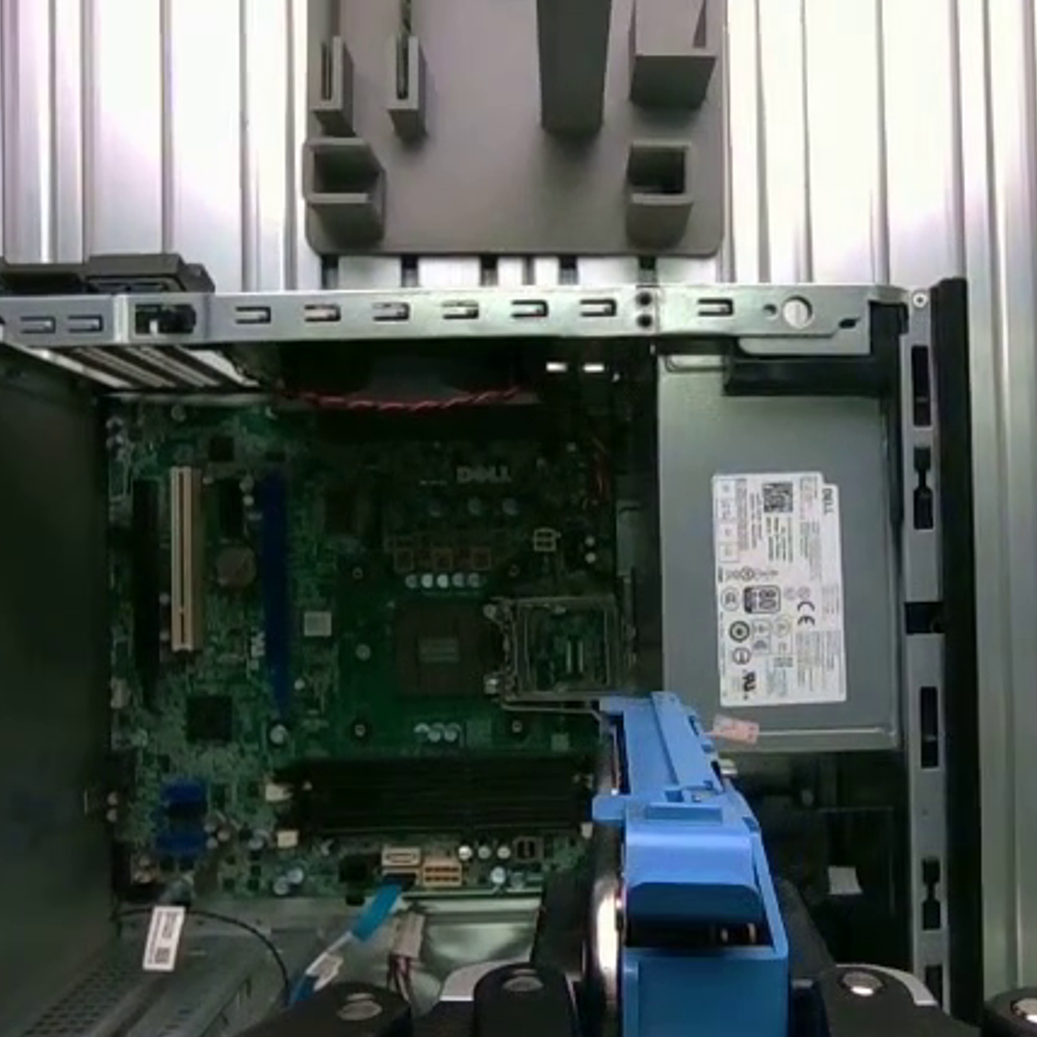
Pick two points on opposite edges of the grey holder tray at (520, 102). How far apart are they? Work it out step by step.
Real span ≈ 20.2 cm
Edges: (310, 106), (723, 106)
Span in pixels = 723 - 310 = 413 px
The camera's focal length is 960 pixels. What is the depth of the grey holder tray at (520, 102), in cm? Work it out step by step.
Distance = focal length · real span / span in pixels = 960 · 20.2 / 413 = 47.0 cm
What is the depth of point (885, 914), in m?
0.323
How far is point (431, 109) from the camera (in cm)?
47.3
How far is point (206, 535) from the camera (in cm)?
44.9
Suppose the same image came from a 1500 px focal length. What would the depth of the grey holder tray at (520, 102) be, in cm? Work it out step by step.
Distance = focal length · real span / span in pixels = 1500 · 20.2 / 413 = 73.4 cm
